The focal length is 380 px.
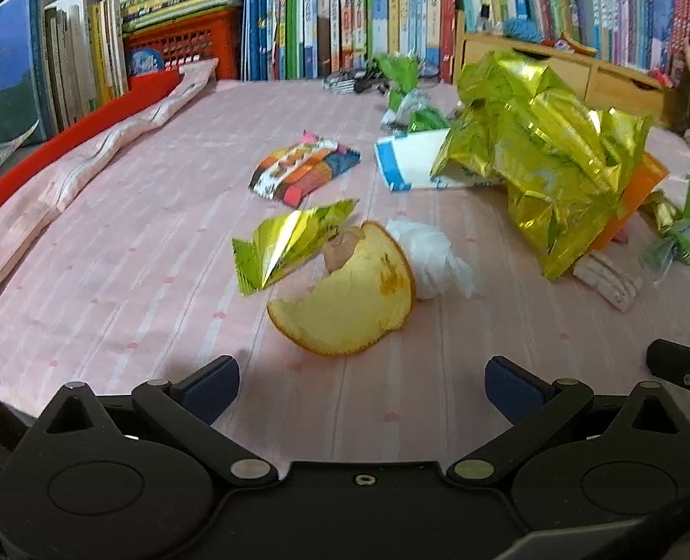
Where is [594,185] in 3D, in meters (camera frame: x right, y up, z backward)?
(0.154, 0.058, -0.195)

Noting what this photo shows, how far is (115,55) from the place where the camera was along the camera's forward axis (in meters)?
0.48

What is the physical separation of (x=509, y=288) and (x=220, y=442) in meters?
0.17

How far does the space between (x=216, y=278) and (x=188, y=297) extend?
0.02m

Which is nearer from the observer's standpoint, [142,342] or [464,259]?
[142,342]

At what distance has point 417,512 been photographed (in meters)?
0.05

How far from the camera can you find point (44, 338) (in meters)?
0.17

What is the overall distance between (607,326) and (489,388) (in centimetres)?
9.4

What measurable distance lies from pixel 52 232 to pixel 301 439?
10.90 inches

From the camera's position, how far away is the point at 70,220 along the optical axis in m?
0.26

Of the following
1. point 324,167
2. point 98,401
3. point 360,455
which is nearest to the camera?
point 98,401

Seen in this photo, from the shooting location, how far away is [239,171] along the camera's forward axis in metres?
0.30

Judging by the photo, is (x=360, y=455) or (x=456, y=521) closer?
(x=456, y=521)

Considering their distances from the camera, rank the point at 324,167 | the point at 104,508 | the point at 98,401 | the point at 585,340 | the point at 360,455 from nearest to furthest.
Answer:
the point at 104,508, the point at 98,401, the point at 360,455, the point at 585,340, the point at 324,167

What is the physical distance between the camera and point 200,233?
239mm

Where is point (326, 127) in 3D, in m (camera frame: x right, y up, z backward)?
(-0.020, 0.156, -0.370)

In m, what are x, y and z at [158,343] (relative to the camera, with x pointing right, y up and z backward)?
(-0.093, -0.032, -0.173)

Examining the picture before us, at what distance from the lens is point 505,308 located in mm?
185

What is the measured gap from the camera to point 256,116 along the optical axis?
0.41 m

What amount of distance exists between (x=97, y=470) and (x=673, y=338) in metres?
0.26

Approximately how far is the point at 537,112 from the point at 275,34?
19.72 inches

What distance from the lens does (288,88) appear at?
51.0cm

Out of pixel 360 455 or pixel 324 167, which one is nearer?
pixel 360 455
